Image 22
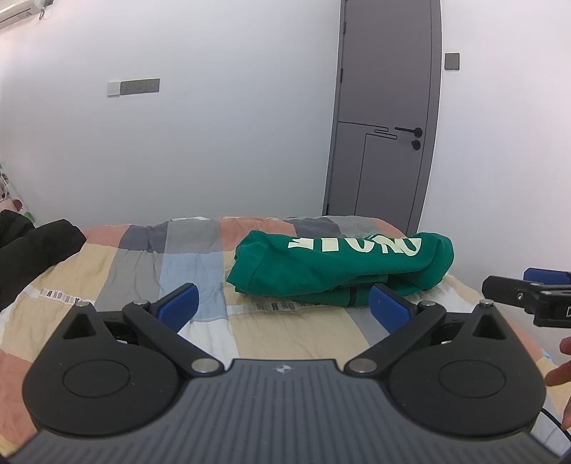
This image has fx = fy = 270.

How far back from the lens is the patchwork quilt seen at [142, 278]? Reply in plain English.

From the lens, the patchwork quilt seen at [142, 278] is about 59.5 cm away.

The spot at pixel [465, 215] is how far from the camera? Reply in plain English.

In camera coordinates, the spot at pixel [465, 215] has a depth of 105.0 cm.

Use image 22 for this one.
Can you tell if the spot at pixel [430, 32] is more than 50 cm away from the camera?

Yes.

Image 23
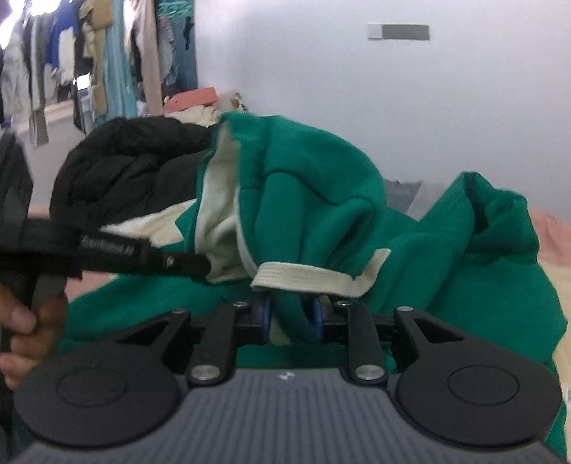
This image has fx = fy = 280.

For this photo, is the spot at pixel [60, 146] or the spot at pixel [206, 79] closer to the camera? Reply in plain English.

Looking at the spot at pixel [60, 146] and the spot at pixel [206, 79], what sits nearer the lens is the spot at pixel [60, 146].

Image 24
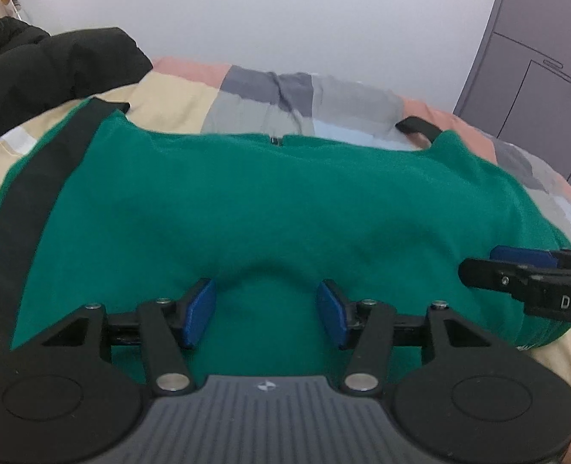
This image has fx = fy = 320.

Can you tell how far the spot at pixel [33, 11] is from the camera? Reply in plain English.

In this image, the depth of the spot at pixel [33, 11] is roughly 93.3 cm.

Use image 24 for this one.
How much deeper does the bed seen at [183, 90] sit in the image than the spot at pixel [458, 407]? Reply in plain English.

The extra depth of the bed seen at [183, 90] over the spot at pixel [458, 407] is 38.9 cm.

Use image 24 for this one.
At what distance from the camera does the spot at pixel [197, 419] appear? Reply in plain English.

Relative to the camera, the spot at pixel [197, 419] sits at a depth of 5.0 cm.

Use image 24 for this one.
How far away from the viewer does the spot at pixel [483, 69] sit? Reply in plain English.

The spot at pixel [483, 69] lies at roughly 134.5 cm from the camera.

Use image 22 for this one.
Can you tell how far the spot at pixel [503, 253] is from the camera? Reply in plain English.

Relative to the camera, the spot at pixel [503, 253] sits at a depth of 86.3 cm.

